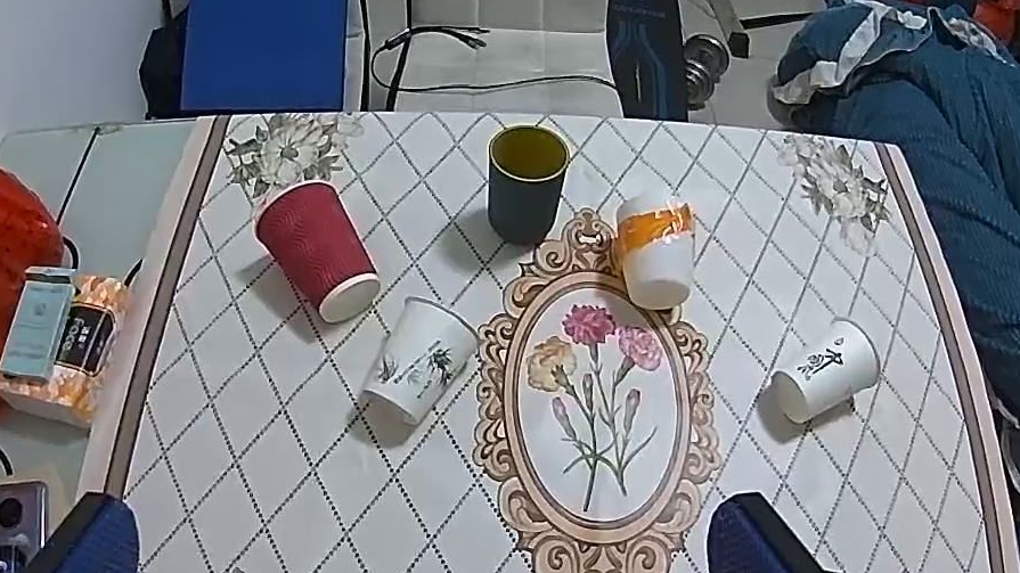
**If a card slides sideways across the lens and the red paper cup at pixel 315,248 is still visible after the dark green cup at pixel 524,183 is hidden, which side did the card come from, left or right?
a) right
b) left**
a

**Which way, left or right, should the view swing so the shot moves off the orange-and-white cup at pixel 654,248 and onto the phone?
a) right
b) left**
b

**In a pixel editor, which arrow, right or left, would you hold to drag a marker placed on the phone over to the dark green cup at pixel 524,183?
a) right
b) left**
a

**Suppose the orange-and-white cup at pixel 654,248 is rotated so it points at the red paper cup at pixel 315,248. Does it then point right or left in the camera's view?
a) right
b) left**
b

